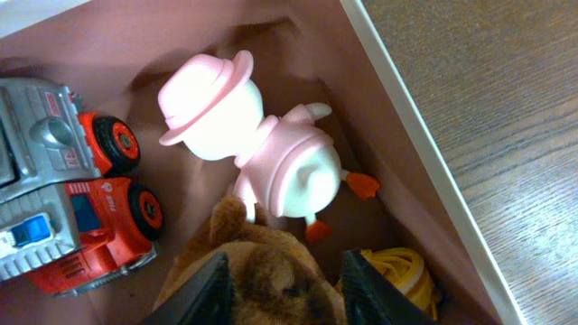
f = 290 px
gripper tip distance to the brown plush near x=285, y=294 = 0.8 centimetres
